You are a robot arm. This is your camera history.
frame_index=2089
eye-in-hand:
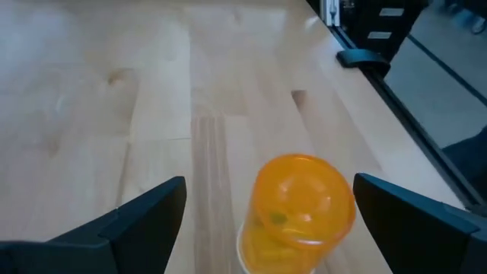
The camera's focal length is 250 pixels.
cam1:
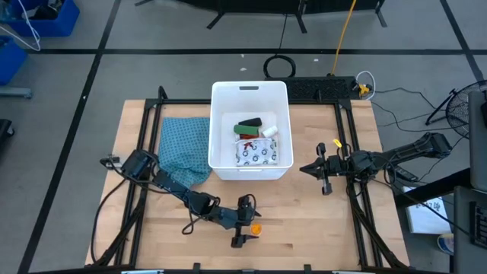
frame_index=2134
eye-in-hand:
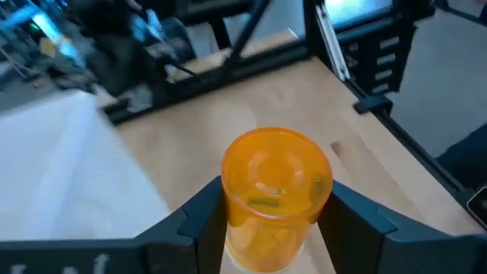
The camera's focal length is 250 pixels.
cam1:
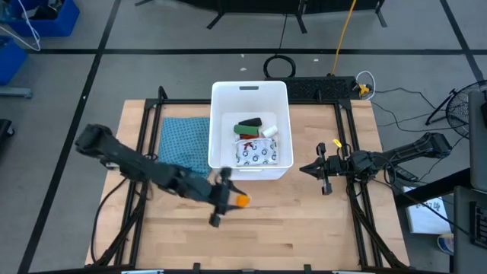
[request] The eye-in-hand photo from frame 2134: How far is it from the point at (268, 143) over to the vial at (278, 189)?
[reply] 0.018 m.
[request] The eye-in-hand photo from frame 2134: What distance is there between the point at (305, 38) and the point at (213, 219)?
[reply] 0.537 m.
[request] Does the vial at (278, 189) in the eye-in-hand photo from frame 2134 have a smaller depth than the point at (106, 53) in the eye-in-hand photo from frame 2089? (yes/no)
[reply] Yes.
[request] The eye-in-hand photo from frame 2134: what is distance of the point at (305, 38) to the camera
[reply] 0.533 m.
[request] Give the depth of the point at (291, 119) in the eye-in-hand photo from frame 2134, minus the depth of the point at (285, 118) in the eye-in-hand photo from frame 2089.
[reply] 0.223 m.
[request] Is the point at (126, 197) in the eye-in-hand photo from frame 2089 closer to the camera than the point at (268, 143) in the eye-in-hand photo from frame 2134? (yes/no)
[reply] No.
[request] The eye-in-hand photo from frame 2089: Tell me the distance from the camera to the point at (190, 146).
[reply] 0.181 m.
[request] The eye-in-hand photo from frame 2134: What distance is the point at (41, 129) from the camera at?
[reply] 0.208 m.
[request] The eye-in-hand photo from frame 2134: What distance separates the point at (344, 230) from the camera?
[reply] 0.077 m.
